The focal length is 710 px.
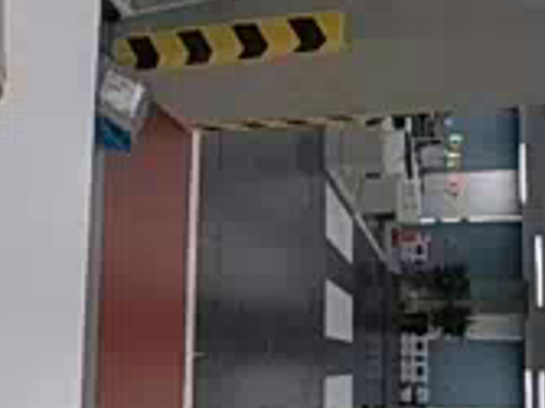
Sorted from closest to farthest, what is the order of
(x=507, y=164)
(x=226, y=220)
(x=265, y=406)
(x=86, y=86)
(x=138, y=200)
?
(x=86, y=86) < (x=138, y=200) < (x=226, y=220) < (x=265, y=406) < (x=507, y=164)

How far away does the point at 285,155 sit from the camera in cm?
525.1

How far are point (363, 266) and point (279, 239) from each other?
5.255 meters

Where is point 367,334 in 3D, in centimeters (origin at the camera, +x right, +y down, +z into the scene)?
(131.4, 185.7, 1005.6)

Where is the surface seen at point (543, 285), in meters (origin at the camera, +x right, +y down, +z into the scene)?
(4.276, 1.325, 11.627)

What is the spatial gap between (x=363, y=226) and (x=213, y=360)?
6.914m

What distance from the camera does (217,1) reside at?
2374 mm

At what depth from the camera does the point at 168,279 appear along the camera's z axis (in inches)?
114.13

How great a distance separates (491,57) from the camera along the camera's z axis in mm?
2449

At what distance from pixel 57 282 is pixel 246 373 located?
3584mm

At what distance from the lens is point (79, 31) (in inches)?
23.90

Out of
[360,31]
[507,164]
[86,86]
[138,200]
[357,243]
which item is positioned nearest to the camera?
[86,86]

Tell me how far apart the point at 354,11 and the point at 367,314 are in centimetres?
818.0

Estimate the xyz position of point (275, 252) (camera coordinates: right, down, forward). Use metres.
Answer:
(0.011, 0.340, 4.844)

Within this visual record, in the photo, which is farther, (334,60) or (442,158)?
(442,158)

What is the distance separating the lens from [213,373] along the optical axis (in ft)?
11.256

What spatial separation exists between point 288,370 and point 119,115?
327.3 centimetres

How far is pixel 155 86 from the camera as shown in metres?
2.695

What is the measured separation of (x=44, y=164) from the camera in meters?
0.538

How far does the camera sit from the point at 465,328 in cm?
1215.4

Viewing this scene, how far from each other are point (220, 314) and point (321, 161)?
3386mm

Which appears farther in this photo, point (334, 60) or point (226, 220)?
point (226, 220)
